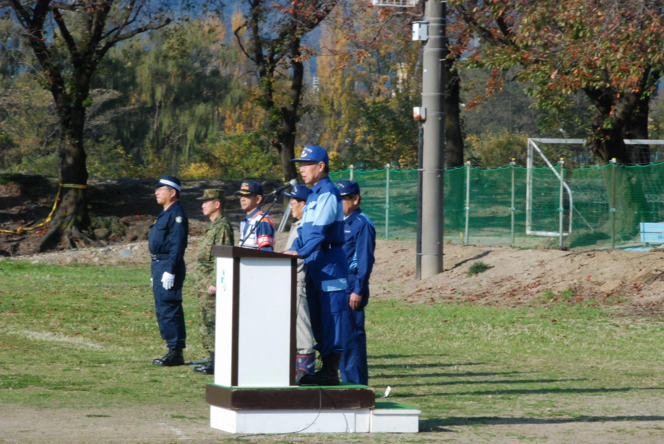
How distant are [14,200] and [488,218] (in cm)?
2846

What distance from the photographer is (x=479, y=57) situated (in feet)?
142

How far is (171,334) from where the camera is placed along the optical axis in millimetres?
19325

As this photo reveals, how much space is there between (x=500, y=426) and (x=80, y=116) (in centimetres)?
4661

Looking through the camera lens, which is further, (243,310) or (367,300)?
(367,300)

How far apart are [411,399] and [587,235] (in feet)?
76.2

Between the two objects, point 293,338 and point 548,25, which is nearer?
point 293,338

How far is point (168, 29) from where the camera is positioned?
206ft

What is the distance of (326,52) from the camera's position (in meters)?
57.4

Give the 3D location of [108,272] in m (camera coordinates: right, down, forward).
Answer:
(-5.93, 1.33, 47.75)

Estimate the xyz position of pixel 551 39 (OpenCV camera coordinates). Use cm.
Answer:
(441, -367, 3614)

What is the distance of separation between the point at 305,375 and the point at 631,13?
20.3 m

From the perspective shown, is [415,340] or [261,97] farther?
[261,97]

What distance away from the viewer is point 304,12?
55917 mm

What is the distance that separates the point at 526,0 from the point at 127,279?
1264cm

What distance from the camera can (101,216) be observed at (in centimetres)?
6536

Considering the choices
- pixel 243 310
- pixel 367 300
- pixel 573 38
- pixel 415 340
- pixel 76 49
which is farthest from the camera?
pixel 76 49

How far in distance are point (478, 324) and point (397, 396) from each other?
12.2 metres

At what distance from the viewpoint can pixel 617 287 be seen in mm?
32987

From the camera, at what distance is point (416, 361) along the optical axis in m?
21.2

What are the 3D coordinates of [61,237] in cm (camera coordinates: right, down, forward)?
(-886, 51, 5892)

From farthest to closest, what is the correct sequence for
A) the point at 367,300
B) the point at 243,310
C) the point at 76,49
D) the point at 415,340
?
the point at 76,49
the point at 415,340
the point at 367,300
the point at 243,310

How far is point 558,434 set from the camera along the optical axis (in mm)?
13159
